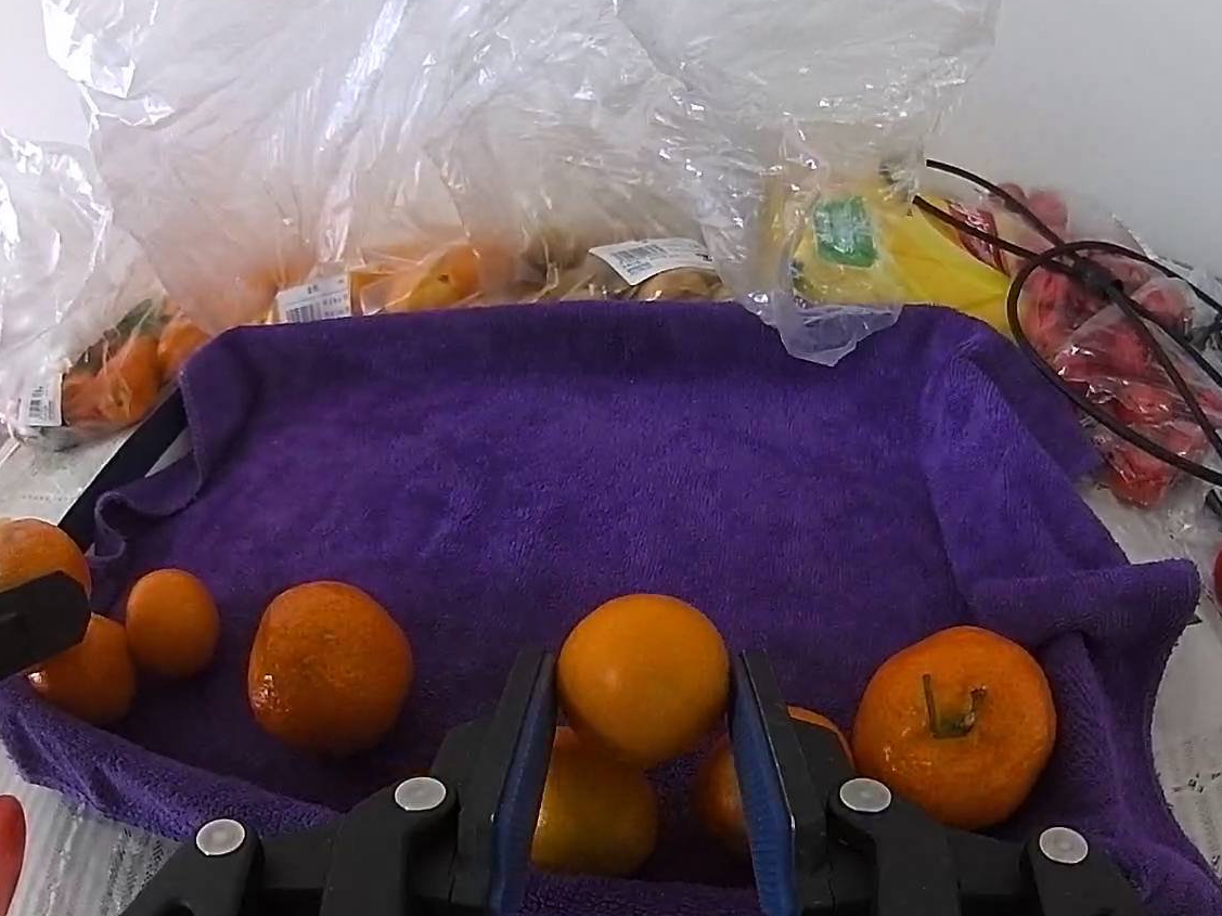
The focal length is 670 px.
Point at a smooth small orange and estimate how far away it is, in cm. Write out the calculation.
Position in the image: (644, 673)
Opposite edges: (584, 737), (705, 616)
Apparent size = sqrt((705 - 584)^2 + (737 - 616)^2) = 171 px
Actual size: about 2.9 cm
Distance from the camera = focal length * actual size / apparent size = 670 * 2.9 / 171 = 11.4 cm
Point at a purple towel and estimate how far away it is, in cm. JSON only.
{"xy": [500, 473], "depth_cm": 23.0}
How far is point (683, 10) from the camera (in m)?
0.157
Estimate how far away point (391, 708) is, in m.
0.144
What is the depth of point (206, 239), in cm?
22.8
